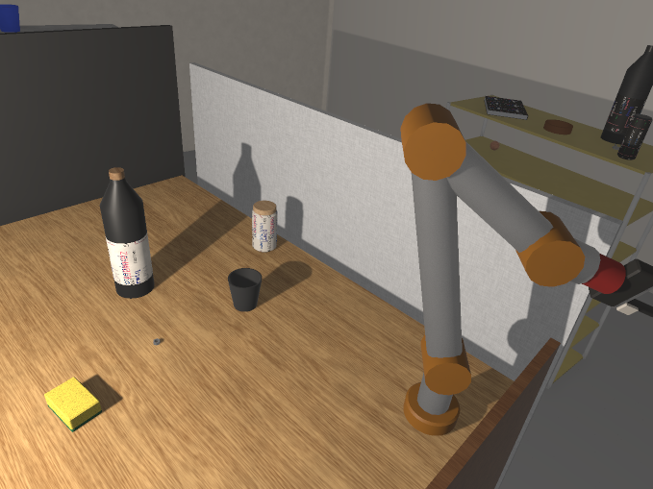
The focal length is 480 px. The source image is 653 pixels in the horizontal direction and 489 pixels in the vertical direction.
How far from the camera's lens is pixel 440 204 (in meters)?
0.651

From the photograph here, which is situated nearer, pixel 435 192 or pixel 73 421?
pixel 435 192

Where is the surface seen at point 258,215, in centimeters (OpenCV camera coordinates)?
(-18.3, -7.8, 128.1)

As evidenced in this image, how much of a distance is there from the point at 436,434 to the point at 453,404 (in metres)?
0.065

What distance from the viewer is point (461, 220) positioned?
104.8cm

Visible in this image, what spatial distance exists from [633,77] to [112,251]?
162.7 centimetres

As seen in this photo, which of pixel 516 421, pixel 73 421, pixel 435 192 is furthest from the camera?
pixel 516 421

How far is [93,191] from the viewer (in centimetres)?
150.7

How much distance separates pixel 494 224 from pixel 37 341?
933 millimetres

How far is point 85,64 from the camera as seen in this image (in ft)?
4.356

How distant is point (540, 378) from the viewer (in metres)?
0.924

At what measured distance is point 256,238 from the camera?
4.332 ft

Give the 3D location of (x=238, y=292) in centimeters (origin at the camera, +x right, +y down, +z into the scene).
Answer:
(-19.8, 10.8, 108.5)

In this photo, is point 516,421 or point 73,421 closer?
point 73,421

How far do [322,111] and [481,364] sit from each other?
2.386 ft

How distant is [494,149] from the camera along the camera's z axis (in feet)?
6.532

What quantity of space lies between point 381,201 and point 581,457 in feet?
3.991

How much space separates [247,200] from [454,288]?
1017 mm

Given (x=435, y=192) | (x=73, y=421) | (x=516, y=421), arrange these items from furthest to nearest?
(x=516, y=421), (x=73, y=421), (x=435, y=192)

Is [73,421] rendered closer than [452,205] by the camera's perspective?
No

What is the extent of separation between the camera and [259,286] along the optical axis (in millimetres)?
1104

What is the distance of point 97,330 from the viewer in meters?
1.040

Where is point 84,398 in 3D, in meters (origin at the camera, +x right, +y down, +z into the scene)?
(-0.430, 0.272, 0.855)
